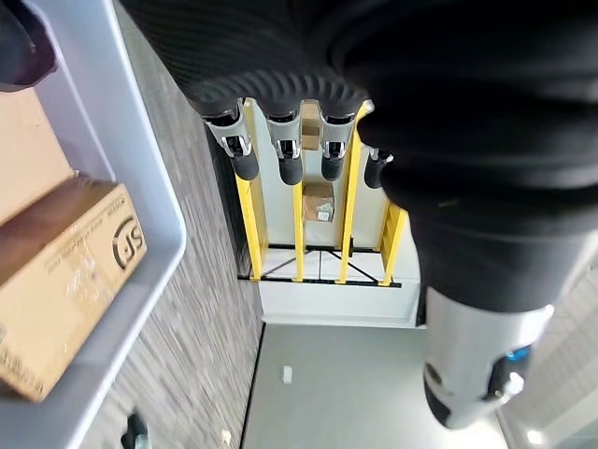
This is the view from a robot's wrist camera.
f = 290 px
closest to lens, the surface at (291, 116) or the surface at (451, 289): the surface at (451, 289)
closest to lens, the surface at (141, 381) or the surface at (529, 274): the surface at (529, 274)
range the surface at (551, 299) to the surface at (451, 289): 2.1 cm
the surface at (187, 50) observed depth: 8.1 cm
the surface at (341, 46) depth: 6.1 cm
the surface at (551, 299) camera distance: 6.8 cm
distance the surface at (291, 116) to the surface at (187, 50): 6.9 cm
